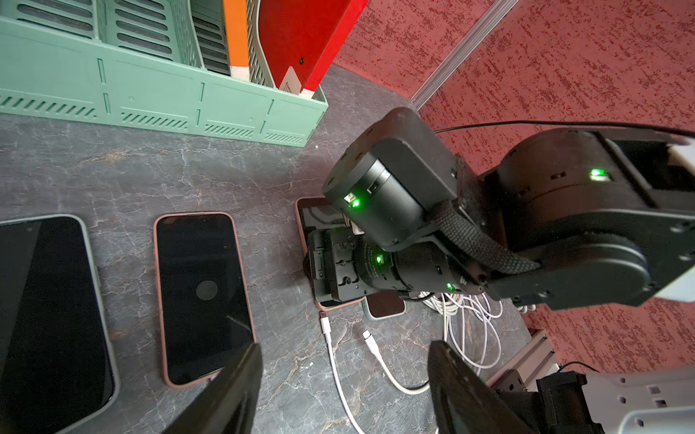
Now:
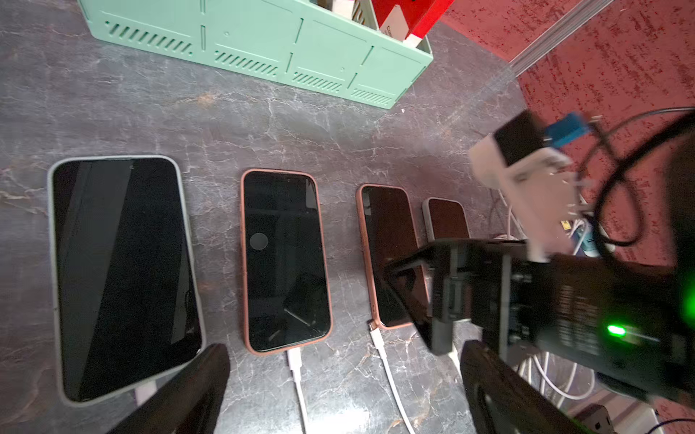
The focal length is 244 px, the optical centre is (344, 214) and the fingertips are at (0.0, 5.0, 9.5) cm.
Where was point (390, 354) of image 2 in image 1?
[318, 363]
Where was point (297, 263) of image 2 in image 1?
[216, 296]
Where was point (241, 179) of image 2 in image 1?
[154, 226]
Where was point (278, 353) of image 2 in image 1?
[202, 383]
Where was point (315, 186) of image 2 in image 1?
[232, 223]
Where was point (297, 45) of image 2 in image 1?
[203, 103]
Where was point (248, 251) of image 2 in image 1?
[165, 293]
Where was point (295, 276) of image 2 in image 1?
[214, 308]
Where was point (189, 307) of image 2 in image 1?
[100, 356]
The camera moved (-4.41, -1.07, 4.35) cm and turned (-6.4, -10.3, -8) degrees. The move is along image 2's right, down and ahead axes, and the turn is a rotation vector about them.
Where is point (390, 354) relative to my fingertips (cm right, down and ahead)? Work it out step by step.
In image 1: (318, 363)
Lens distortion: small
With the camera's turn undone = (318, 363) rotated by (6.4, 10.3, 8) degrees = (345, 325)
Parallax in x = 345 − 390 = -45 px
Pixels from centre = 345 − 344 = 1 px
Depth = (focal length × move right − pixels from centre × move ahead) / parallax = (244 × (-4.41) − 1 × 4.35) / (-45) = (-1076.04 − 4.35) / (-45) = -1080.39 / (-45) = 24.0 cm
Right of the camera ≈ 4.5 cm
Down from the camera ≈ 12.9 cm
From the fingertips = (right, down, depth) − fingertips = (4.5, 12.9, 24.0) − (0.0, 5.0, 9.5) = (4.5, 7.9, 14.5) cm
Would the fingertips close on that exact spot? no
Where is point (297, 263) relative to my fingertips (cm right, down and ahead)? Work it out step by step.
In image 1: (216, 296)
Lens distortion: small
With the camera's turn undone = (216, 296) rotated by (6.4, 10.3, 8) degrees = (263, 248)
Parallax in x = 263 − 297 = -34 px
Pixels from centre = 263 − 344 = -81 px
Depth = (focal length × move right − pixels from centre × move ahead) / parallax = (244 × (-4.41) − (-81) × 4.35) / (-34) = (-1076.04 − (-352.35)) / (-34) = -723.69 / (-34) = 21.3 cm
Right of the camera ≈ -4.2 cm
Down from the camera ≈ 4.0 cm
From the fingertips = (right, down, depth) − fingertips = (-4.2, 4.0, 21.3) − (0.0, 5.0, 9.5) = (-4.2, -1.0, 11.8) cm
Would the fingertips close on that exact spot? no
